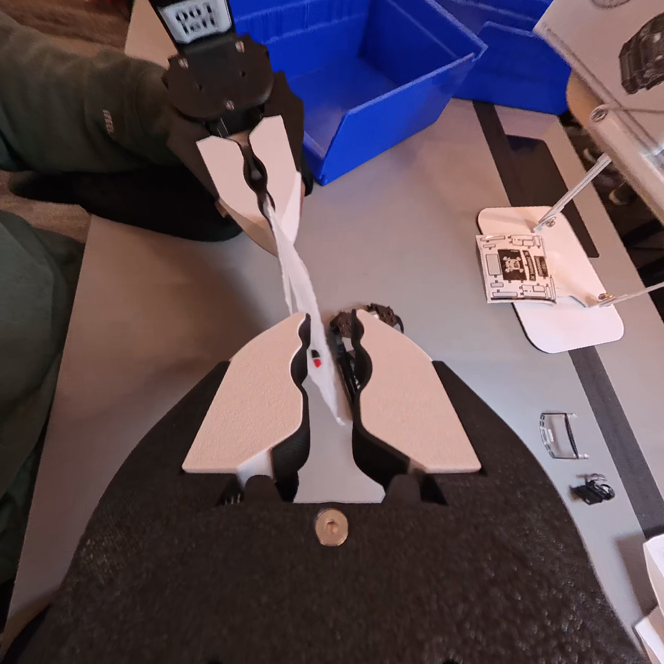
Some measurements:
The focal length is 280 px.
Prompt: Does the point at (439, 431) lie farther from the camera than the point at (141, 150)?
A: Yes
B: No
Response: B

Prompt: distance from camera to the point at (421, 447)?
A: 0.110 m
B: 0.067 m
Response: B

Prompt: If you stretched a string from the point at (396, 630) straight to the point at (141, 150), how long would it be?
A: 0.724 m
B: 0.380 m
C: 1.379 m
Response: B

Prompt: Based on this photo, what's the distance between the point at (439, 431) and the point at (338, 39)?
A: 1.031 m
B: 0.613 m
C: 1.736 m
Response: B

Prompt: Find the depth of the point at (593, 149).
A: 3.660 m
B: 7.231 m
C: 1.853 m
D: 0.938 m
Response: C

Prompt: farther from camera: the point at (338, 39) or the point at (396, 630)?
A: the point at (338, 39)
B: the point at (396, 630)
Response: A

